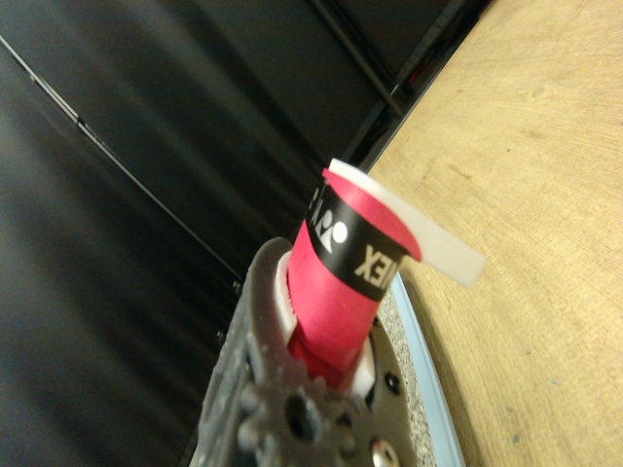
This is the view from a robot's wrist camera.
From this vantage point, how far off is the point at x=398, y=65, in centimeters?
58.1

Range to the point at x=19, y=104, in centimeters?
54.1

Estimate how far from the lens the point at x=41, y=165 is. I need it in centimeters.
56.7

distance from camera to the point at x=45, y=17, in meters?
0.501

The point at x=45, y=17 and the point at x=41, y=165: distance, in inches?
10.6

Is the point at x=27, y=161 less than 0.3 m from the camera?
no

